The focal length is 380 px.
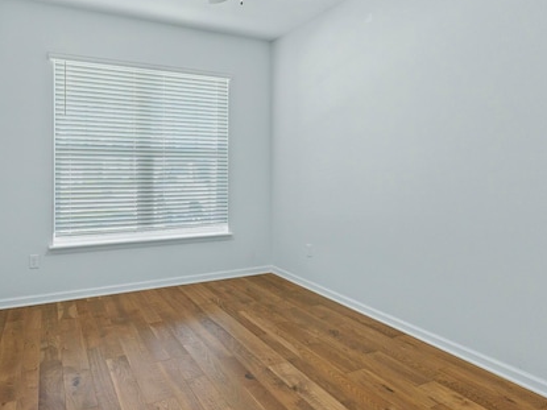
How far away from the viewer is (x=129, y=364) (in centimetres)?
233

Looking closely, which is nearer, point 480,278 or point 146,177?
point 480,278

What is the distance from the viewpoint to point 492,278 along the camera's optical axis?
251 cm

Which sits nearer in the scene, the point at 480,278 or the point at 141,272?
the point at 480,278

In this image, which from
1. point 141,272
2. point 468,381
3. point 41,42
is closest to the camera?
point 468,381

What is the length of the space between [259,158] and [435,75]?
2.16 m

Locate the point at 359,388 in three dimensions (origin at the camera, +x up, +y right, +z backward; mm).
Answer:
(-996, 450, -2249)

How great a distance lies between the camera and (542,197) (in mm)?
2251

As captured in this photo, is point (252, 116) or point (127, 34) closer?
point (127, 34)

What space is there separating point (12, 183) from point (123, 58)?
1.54m

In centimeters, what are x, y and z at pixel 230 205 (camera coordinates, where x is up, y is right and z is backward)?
(1, -51, -426)

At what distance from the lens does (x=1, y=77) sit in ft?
9.54

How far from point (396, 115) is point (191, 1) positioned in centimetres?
199

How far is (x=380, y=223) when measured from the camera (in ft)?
10.5

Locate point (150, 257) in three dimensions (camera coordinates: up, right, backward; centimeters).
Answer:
(-53, -125, -376)

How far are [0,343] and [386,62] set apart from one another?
3.50 meters

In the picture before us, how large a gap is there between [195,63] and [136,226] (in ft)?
5.92

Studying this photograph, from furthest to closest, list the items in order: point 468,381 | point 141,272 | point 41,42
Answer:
point 141,272
point 41,42
point 468,381

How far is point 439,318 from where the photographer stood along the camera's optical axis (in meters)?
2.81

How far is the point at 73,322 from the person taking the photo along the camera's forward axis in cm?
289

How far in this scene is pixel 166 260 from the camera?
385 cm

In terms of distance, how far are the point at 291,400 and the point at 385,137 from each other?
2014 mm

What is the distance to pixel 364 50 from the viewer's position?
3.23 metres
